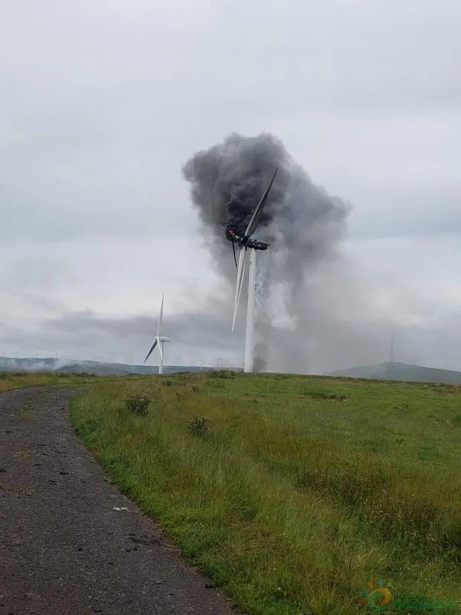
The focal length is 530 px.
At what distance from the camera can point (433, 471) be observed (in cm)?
1816

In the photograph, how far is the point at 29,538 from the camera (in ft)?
29.7

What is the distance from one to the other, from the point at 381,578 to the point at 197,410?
2071cm

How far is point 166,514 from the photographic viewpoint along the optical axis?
34.6ft

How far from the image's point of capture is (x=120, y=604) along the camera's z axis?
22.9ft

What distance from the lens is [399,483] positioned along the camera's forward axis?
15.4 meters

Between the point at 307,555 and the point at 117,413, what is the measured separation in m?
15.3

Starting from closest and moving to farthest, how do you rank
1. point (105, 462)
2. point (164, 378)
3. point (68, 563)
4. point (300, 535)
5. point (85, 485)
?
point (68, 563)
point (300, 535)
point (85, 485)
point (105, 462)
point (164, 378)

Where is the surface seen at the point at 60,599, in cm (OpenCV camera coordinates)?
(-225, 386, 696)

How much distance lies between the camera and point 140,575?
7.86m

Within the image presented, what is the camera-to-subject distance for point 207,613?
6895mm

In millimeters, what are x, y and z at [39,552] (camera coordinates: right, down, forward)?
(-3069, 3936, 8477)

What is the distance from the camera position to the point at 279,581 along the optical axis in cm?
776

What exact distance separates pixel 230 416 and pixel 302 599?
63.1 ft

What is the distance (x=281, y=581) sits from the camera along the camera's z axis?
304 inches

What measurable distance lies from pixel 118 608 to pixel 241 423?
1775 cm

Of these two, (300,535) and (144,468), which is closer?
(300,535)

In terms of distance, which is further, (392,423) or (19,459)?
(392,423)

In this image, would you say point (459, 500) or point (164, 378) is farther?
point (164, 378)

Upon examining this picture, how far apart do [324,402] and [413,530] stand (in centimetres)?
2990

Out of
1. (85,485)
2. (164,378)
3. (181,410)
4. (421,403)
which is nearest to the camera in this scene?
(85,485)

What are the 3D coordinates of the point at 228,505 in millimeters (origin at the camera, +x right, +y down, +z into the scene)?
(-39, 4192, 11164)

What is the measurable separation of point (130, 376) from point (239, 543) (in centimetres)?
7218
